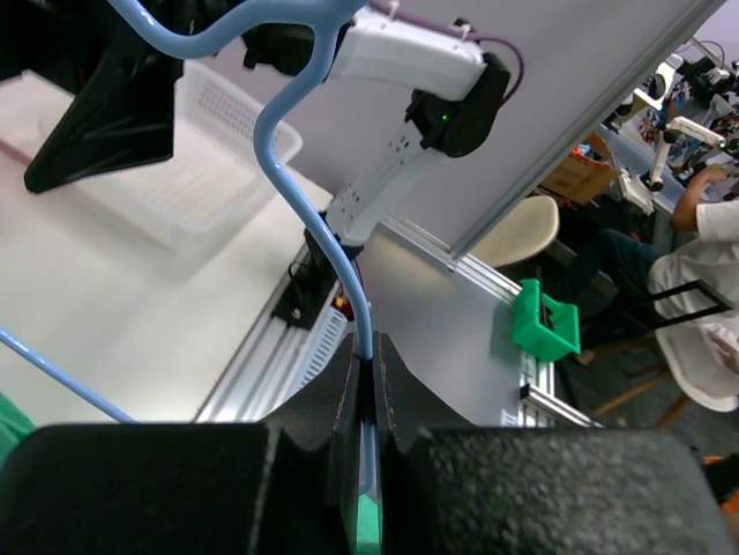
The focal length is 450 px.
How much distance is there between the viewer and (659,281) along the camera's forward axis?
1.857 m

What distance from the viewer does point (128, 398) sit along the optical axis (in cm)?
54.7

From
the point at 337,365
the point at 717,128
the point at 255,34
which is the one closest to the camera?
the point at 337,365

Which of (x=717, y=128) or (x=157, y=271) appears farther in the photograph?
(x=717, y=128)

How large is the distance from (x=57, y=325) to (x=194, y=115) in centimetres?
49.0

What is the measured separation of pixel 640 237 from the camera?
2518 mm

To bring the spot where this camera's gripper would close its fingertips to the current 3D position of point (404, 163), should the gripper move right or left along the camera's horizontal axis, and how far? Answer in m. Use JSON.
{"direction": "right", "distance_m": 0.043}

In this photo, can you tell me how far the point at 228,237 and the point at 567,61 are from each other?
63.3cm

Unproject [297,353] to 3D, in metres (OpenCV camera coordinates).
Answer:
(-0.115, 0.106, 0.702)

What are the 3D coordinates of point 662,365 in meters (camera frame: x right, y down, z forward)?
(1.501, 0.419, 2.319)

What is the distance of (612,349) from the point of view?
7.683 feet

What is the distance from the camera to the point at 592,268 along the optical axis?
2.278 meters

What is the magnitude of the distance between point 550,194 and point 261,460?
2061 mm

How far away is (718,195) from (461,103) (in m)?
1.874

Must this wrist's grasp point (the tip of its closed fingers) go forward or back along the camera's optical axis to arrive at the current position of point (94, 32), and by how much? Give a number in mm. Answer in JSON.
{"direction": "forward", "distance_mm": 115}

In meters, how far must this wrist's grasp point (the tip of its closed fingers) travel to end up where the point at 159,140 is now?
0.205

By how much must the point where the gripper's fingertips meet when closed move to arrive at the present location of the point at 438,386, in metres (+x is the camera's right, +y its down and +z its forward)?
(0.120, 0.164, 0.659)

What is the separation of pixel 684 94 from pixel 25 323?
134.18 inches

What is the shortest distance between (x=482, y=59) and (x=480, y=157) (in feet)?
1.409

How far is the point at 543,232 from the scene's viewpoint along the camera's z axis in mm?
1425

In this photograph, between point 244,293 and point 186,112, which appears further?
point 186,112

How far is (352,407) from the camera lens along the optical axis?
8.4cm

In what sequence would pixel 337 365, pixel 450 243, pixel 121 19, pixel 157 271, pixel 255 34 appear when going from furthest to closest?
pixel 450 243 → pixel 157 271 → pixel 255 34 → pixel 121 19 → pixel 337 365

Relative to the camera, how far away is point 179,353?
610 millimetres

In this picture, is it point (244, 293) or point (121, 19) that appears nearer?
point (121, 19)

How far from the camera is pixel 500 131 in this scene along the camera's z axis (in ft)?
2.765

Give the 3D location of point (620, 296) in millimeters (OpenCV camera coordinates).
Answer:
(1145, 55, 2071)
